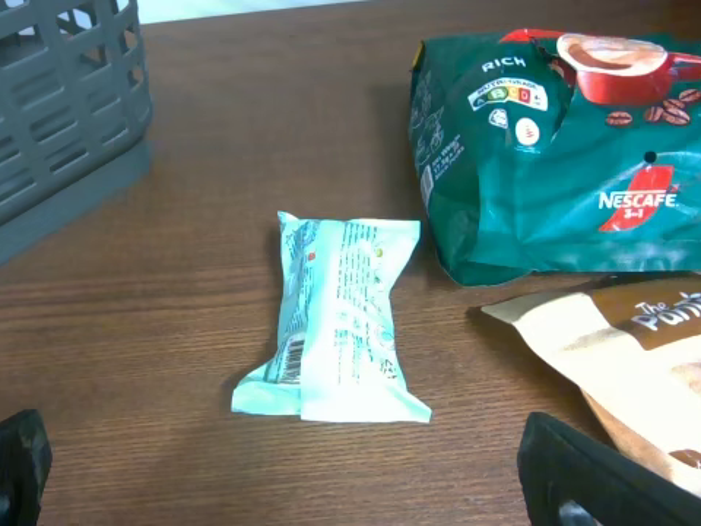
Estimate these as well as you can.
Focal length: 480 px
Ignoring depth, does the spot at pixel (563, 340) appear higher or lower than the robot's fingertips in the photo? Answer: higher
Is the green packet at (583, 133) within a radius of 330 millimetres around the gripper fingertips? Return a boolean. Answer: true
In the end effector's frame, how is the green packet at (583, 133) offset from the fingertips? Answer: 158 millimetres to the right / 29 millimetres up / 185 millimetres forward
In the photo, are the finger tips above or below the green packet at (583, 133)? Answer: below
